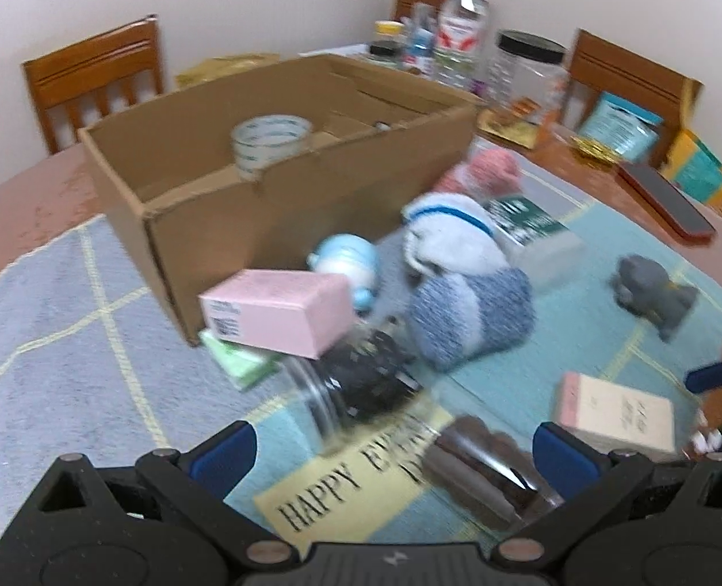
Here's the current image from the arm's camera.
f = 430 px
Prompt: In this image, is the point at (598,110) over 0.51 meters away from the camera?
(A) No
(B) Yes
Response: (B)

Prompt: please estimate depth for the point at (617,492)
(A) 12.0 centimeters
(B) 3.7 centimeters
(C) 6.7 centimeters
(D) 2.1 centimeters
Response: (C)

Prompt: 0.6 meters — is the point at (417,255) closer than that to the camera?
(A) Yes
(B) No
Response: (A)

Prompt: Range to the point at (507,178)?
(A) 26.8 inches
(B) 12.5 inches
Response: (B)

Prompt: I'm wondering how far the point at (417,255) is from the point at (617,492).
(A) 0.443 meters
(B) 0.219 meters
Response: (B)

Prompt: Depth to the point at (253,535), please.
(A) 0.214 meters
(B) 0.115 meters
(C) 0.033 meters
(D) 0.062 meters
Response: (D)

